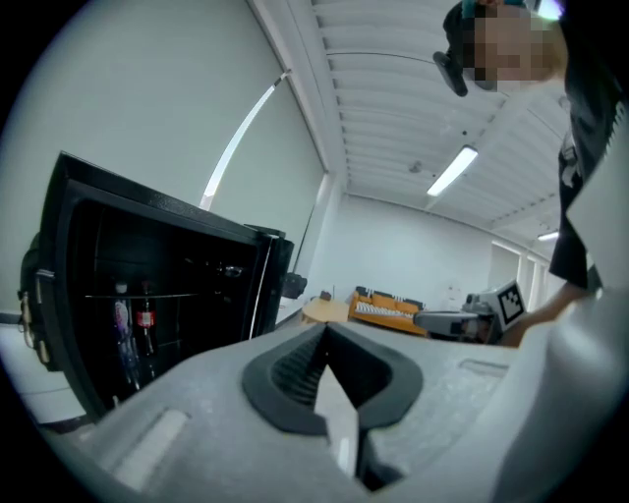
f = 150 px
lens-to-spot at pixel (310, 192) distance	2.20 metres.
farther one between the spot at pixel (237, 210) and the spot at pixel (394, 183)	The spot at pixel (394, 183).
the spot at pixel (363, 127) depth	1.67 metres.
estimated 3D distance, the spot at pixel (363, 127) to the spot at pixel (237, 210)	1.97 metres.
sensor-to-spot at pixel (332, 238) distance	3.39 metres.
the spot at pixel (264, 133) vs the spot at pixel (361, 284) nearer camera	The spot at pixel (264, 133).
